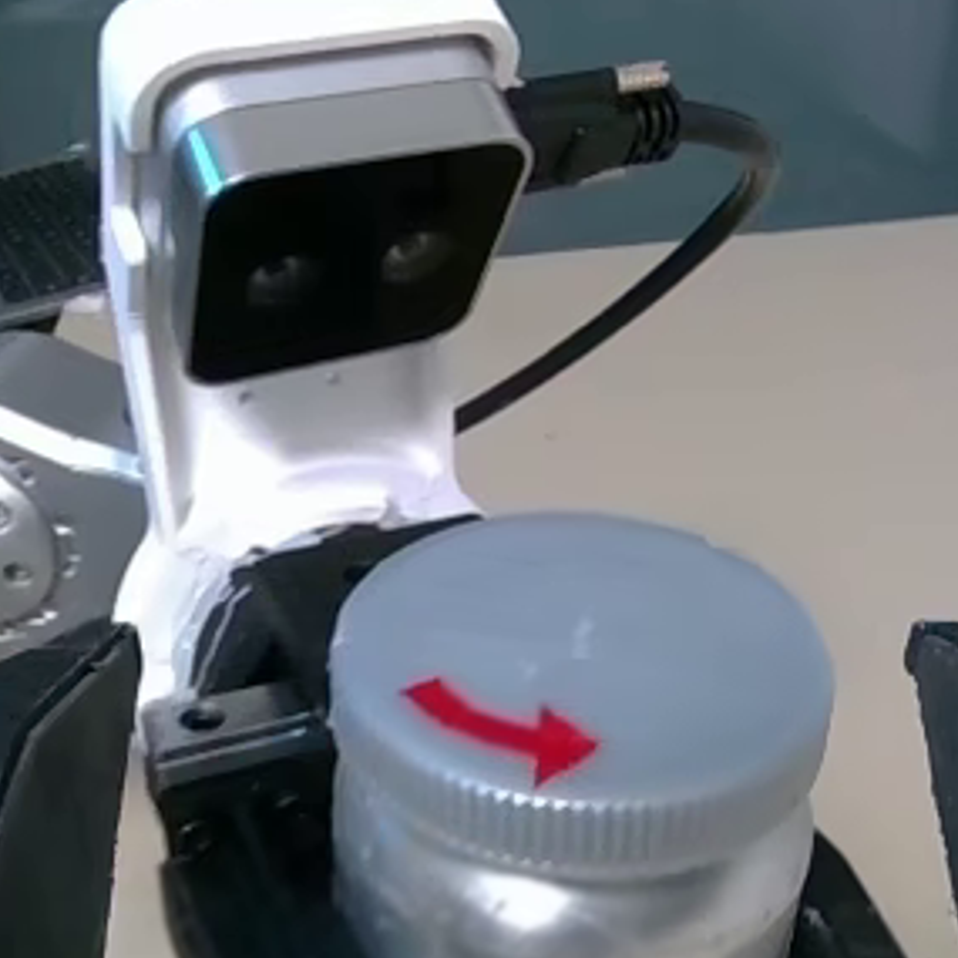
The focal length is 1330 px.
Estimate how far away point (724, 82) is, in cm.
115.5
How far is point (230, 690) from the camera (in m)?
0.197
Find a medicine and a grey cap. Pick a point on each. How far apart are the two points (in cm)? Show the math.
Medicine: at (610, 949), depth ≈ 13.9 cm
Grey cap: at (495, 714), depth ≈ 13.9 cm
Offset in the image plane ≈ 2.8 cm
Depth offset = 13.9 - 13.9 = 0.0 cm
Total distance = sqrt(offset in the image plane^2 + depth offset^2) = sqrt(2.8^2 + 0.0^2) = 2.8 cm
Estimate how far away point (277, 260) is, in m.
0.179
